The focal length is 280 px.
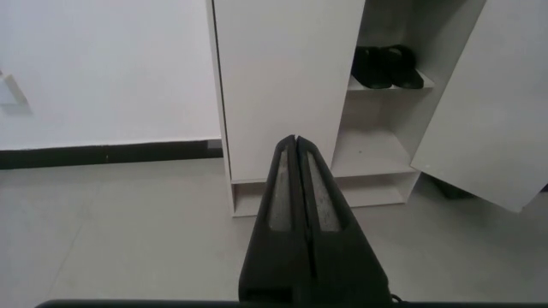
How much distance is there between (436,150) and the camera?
63.1 cm

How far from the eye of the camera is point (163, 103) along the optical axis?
0.766 meters

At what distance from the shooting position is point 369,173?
2.255ft

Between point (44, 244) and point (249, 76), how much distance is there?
2.125 feet

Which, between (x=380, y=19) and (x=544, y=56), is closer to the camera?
(x=544, y=56)

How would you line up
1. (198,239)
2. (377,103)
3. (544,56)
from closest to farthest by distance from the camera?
(544,56)
(198,239)
(377,103)

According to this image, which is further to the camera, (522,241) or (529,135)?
(522,241)

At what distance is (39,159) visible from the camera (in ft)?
2.688

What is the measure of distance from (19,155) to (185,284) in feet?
2.116

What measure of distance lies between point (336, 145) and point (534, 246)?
0.564m

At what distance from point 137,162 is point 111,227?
0.223m

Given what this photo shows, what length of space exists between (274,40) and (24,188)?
834 mm

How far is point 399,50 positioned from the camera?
2.195 feet

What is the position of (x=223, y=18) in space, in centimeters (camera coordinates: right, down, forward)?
(-7.1, -20.3, 40.4)

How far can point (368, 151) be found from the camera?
2.451 ft

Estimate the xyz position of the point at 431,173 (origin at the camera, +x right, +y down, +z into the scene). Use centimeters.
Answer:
(38.1, 3.7, 66.7)

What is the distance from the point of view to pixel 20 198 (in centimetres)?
76.6

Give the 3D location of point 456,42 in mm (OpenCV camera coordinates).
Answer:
(360, -227, 540)

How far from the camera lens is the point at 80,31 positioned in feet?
2.070

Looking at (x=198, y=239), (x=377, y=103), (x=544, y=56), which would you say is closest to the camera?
(x=544, y=56)

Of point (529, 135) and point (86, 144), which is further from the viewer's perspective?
point (86, 144)

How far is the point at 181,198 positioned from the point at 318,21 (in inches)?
22.52

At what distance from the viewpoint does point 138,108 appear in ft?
2.513
